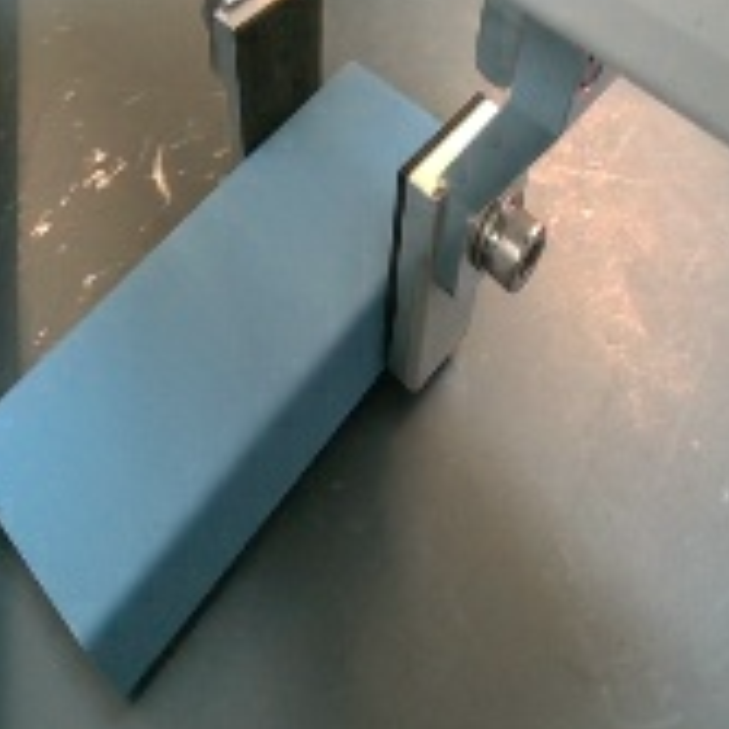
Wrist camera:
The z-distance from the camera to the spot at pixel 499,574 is 128 millimeters.
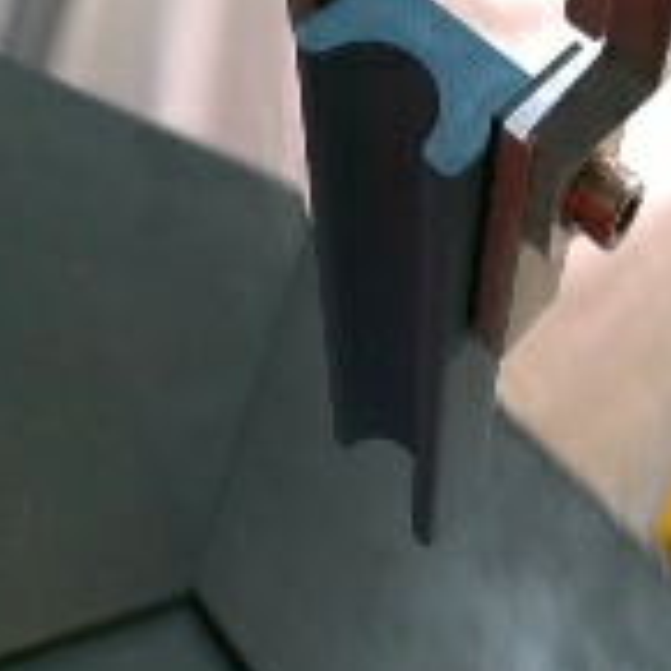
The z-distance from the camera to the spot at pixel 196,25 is 702 millimeters.
